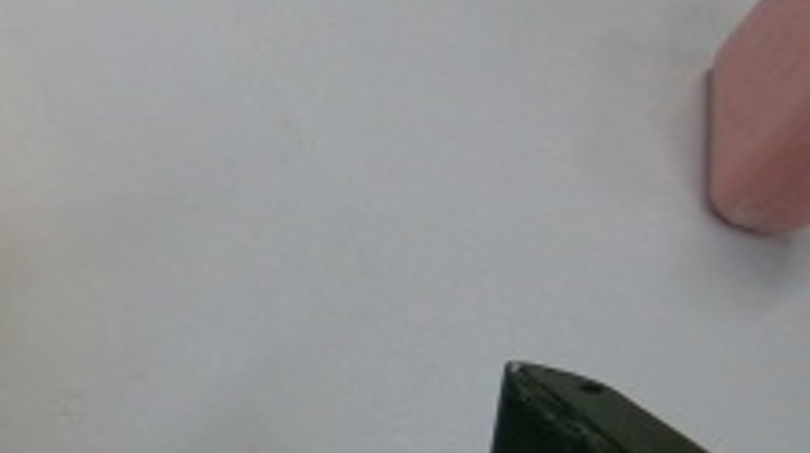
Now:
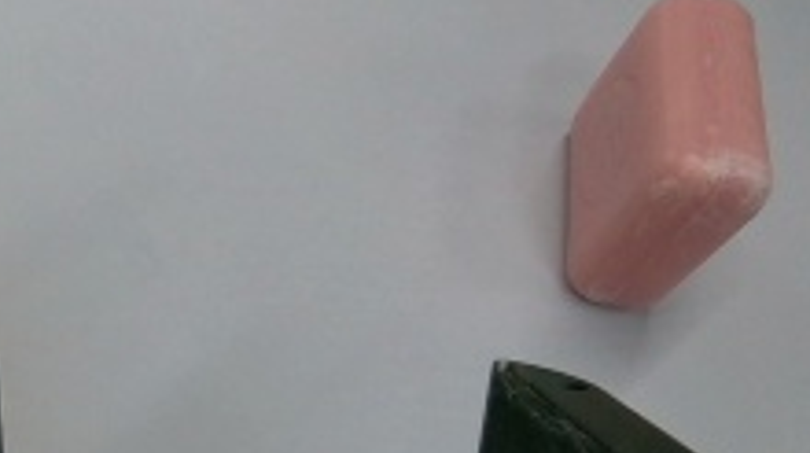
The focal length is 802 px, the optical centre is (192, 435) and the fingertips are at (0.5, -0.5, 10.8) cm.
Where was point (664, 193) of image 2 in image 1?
out of view
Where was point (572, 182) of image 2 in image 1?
[716, 106]
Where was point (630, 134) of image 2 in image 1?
[802, 40]
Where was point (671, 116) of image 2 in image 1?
out of view
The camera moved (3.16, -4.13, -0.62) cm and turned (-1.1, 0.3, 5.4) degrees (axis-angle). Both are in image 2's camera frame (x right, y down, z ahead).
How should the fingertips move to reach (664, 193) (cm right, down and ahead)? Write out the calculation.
In image 1: out of view, so can't triangulate
Estimated depth ~ 19.8 cm
Right of the camera = (x - centre x) * depth / focal length = (664 - 192) * 19.8 / 802 = 11.7 cm
Down from the camera = (y - centre y) * depth / focal length = (193 - 435) * 19.8 / 802 = -6.0 cm
From the fingertips = (right, down, depth) - fingertips = (11.7, -6.0, 19.8) - (0.5, -0.5, 10.8) = (11.2, -5.5, 9.0) cm
Would closing now pinch that exact spot? no
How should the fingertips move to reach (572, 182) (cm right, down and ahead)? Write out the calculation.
In image 1: (716, 106)
Lens distortion: small
With the camera's turn undone = (716, 106) rotated by (1.1, -0.3, -5.4) degrees = (680, 41)
Shift in y = 41 - 182 = -141 px
Pixels from centre = 41 - 435 = -394 px
Depth = (focal length * move down - pixels from centre * move ahead) / shift = (802 * (-4.13) - (-394) * (-0.62)) / (-141) = (-3312.26 - 244.28) / (-141) = -3556.54 / (-141) = 25.2 cm
Right of the camera ~ 12.1 cm
Down from the camera ~ -8.0 cm
From the fingertips = (right, down, depth) - fingertips = (12.1, -8.0, 25.2) - (0.5, -0.5, 10.8) = (11.6, -7.5, 14.4) cm
Would closing now pinch that exact spot? no
